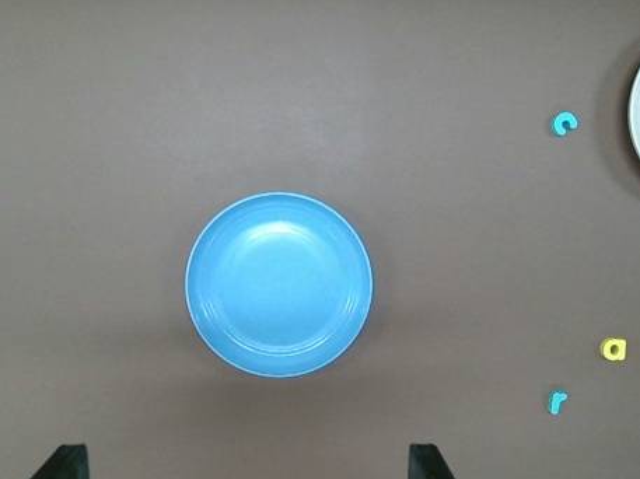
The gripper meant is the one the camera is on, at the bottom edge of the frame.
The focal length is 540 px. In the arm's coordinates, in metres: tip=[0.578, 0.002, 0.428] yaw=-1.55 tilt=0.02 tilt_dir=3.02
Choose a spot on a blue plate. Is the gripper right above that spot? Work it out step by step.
Blue plate: at (277, 266)
Where the gripper would land: (276, 266)
Error right in the picture ≈ 0.001 m
Error up in the picture ≈ 0.000 m
Picture right, in the arm's axes = (cos(yaw), sin(yaw)) = (cos(-1.55), sin(-1.55)) = (0.021, -1.000)
Picture up, in the arm's axes = (-sin(yaw), cos(yaw)) = (1.000, 0.021)
Move = error right · picture right + error up · picture up = 0.001 · (0.021, -1.000) + 0.000 · (1.000, 0.021) = (0.000, -0.001) m
New position = tip + move = (0.578, 0.002) + (0.000, -0.001) = (0.578, 0.001) m
Length of the move = √(0.000² + (-0.001)²) = 0.001 m
Lined up (within 0.02 m)? 0.001 < 0.02, so yes
